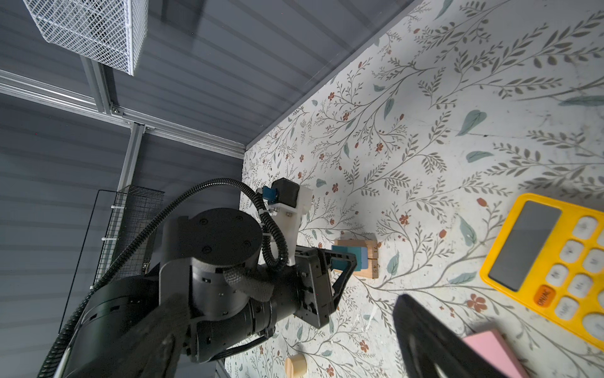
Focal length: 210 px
Facing the camera, which way do I nudge the tan cylinder at pixel (294,361) so it gets nearer the yellow calculator, my right or left?
A: right B: left

B

If the left and right halves of the photo were swapped, would the yellow calculator end up in the right half?
A: no B: yes

A

Swinging the camera right or left: which one points it more at the pink block at pixel (487,343)?
A: right B: left

A

If this image had been mistakenly mirrored left-to-right, on which side of the pink block at pixel (487,343) would the tan cylinder at pixel (294,361) appear, right or left?
A: right B: left

A

